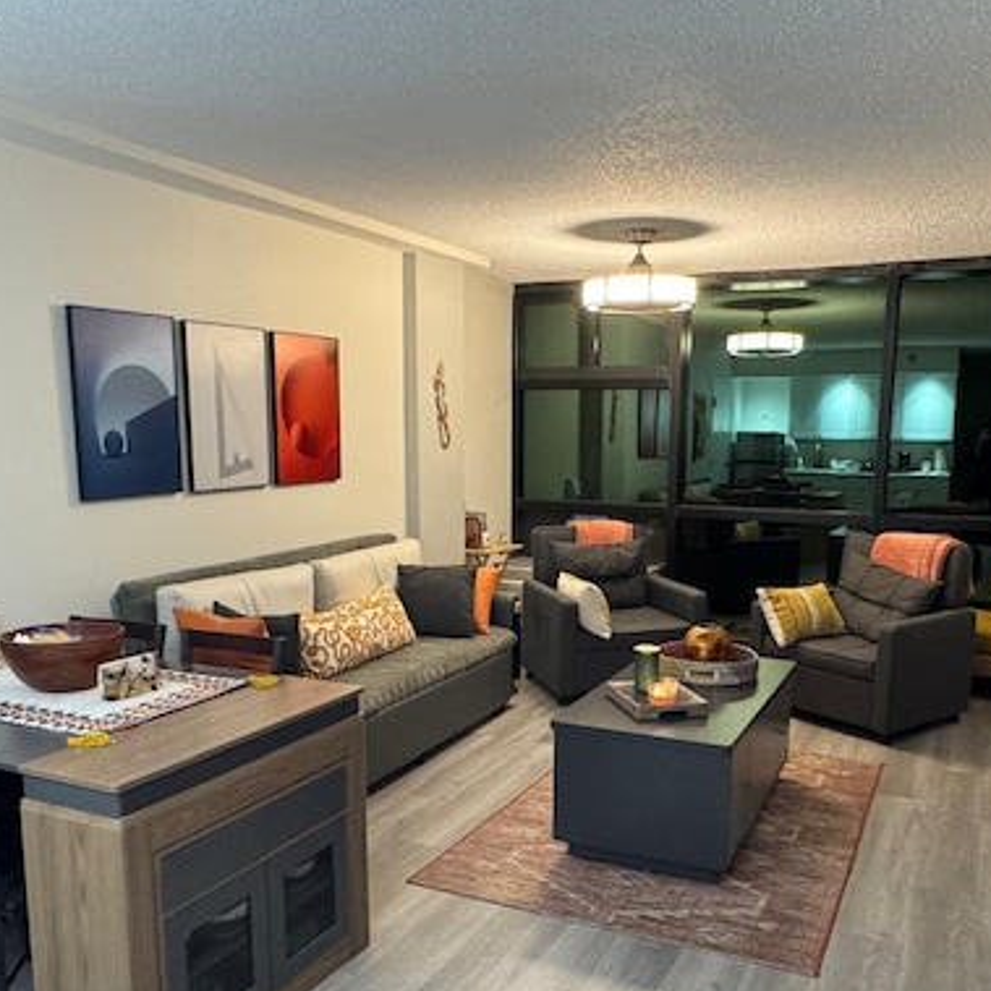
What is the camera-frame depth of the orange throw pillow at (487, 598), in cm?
522.3
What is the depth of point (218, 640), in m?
3.787
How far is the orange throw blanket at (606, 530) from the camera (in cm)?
622.7
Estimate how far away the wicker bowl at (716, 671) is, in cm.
402.0
